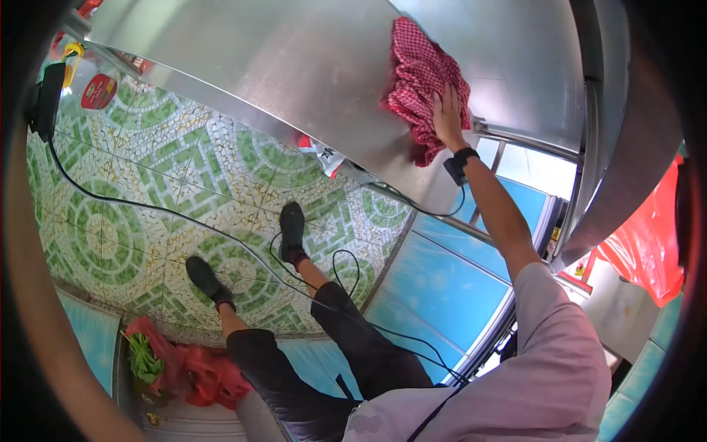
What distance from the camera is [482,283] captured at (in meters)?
0.865

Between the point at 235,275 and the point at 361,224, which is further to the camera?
the point at 361,224

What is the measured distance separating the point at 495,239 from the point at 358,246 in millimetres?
842

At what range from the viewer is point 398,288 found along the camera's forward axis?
1.138 metres

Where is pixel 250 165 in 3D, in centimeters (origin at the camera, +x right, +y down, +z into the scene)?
(-33.8, -17.3, 71.3)

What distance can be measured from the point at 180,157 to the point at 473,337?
1.362m

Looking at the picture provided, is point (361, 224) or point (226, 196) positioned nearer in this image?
point (226, 196)

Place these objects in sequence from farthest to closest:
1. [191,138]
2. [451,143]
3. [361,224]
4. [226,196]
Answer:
[361,224] → [226,196] → [191,138] → [451,143]

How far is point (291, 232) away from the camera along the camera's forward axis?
2.742ft

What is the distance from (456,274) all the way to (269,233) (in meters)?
0.855

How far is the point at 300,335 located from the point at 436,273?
2.685ft

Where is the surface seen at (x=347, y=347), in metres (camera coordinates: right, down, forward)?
(-0.002, 0.340, 0.512)

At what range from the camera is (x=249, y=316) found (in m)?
0.906

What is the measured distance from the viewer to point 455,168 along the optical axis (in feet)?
1.458

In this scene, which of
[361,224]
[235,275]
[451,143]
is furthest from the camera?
[361,224]

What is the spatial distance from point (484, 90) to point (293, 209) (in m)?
0.763

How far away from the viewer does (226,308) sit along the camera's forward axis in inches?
24.88

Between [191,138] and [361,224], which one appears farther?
[361,224]

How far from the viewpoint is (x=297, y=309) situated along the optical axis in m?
1.057

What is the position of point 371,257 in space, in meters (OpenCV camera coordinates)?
(0.128, 0.235, 1.239)

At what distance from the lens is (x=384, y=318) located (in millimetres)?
1132

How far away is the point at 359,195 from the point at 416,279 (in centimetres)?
51.1

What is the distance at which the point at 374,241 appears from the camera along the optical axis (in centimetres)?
120.9
